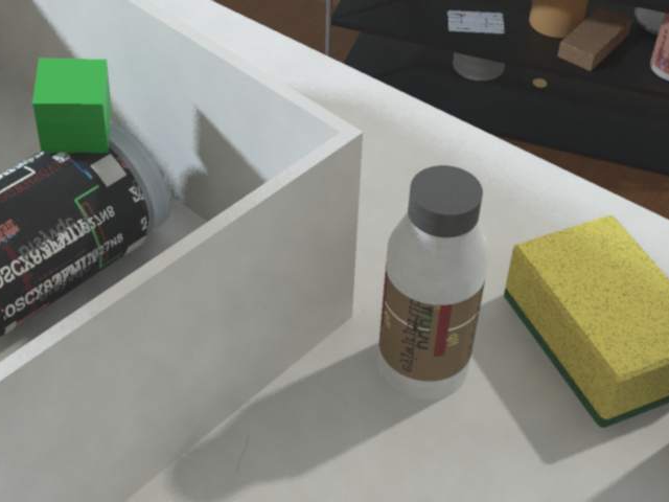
Taking depth into account, the spot at (124, 10) and the spot at (211, 235) are 170 mm apart.
Looking through the camera, the jar @ (41, 230) is about 507 mm away.
Depth comparison of the block @ (72, 105) and the spot at (132, 325): the farther is the block @ (72, 105).
From the viewpoint of this photo, the bottle @ (433, 286) is 462 mm away.
Relative to the camera, the spot at (211, 235) sits at a depth of 423 mm.
The spot at (59, 133) appears at a camera distance of 521 mm.
